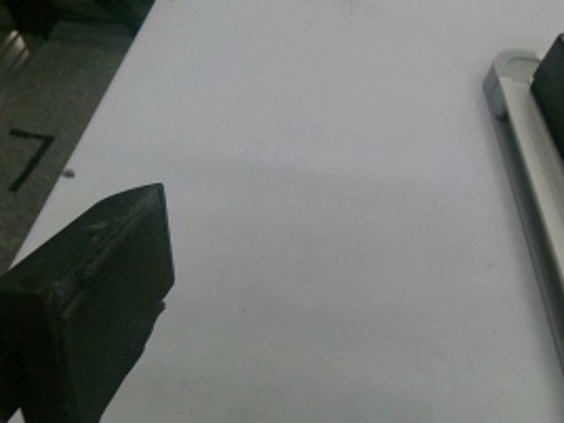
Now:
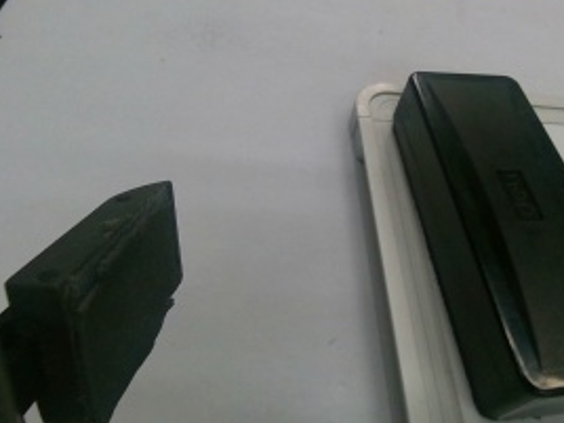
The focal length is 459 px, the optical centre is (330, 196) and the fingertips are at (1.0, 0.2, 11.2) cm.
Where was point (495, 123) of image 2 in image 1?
out of view
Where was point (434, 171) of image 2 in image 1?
out of view
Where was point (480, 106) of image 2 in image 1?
out of view
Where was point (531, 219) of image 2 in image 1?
out of view
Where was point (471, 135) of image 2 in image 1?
out of view
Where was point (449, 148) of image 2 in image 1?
out of view
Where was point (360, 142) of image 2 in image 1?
[502, 99]
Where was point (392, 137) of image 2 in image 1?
[531, 96]
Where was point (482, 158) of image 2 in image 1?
out of view
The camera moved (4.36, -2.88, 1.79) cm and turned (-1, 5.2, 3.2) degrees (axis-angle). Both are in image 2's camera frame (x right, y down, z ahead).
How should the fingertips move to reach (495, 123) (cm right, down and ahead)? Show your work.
Same point in image 1: out of view, so can't triangulate
Estimated depth: about 17.3 cm
Right of the camera = (x - centre x) * depth / focal length = (495 - 330) * 17.3 / 459 = 6.2 cm
Down from the camera = (y - centre y) * depth / focal length = (123 - 196) * 17.3 / 459 = -2.8 cm
Offset = (right, down, depth) - fingertips = (6.2, -2.8, 17.3) - (1.0, 0.2, 11.2) = (5.2, -3.0, 6.1) cm
Between the fingers? no
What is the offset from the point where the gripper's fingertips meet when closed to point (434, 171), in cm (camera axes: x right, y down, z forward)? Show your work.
Same point in image 1: out of view, so can't triangulate
Estimated depth: about 16.1 cm
Right of the camera = (x - centre x) * depth / focal length = (434 - 330) * 16.1 / 459 = 3.6 cm
Down from the camera = (y - centre y) * depth / focal length = (171 - 196) * 16.1 / 459 = -0.9 cm
Offset = (right, down, depth) - fingertips = (3.6, -0.9, 16.1) - (1.0, 0.2, 11.2) = (2.6, -1.1, 4.9) cm
Between the fingers? no
